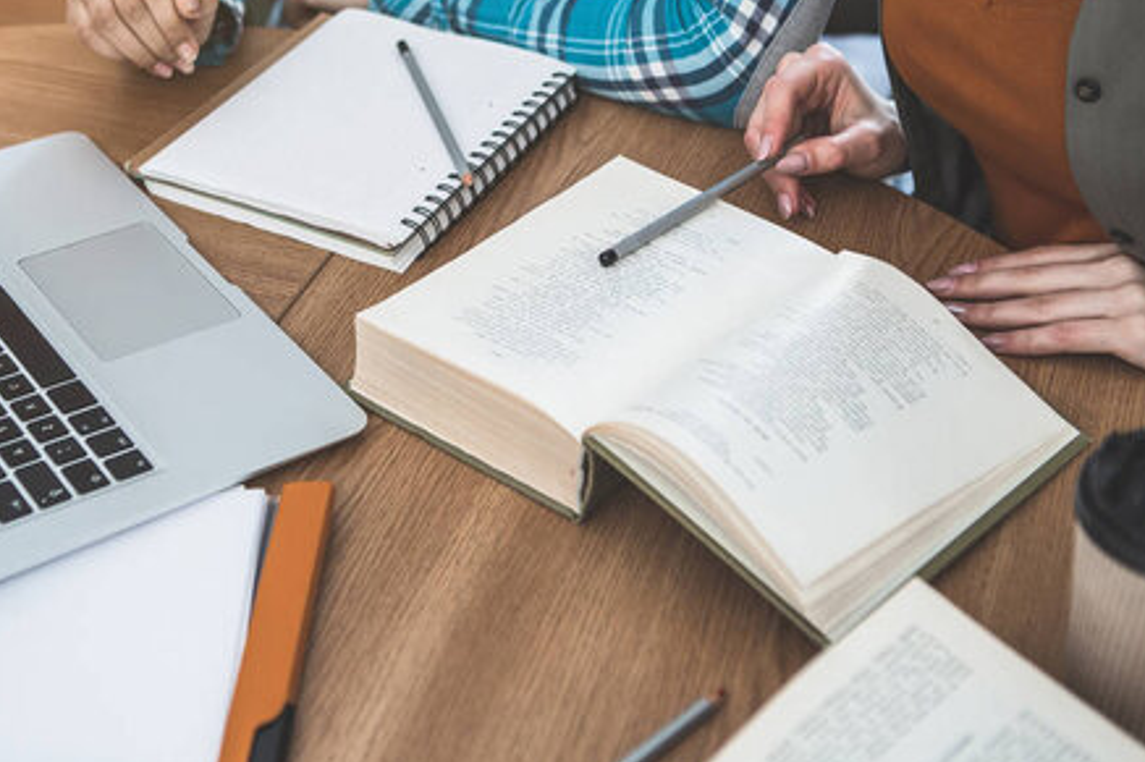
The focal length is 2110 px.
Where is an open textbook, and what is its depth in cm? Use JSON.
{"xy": [719, 388], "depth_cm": 96.2}
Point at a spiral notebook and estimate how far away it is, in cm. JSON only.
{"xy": [357, 137], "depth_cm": 121.3}
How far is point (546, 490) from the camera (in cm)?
98.7
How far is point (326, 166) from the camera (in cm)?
119.1
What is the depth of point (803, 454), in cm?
94.1
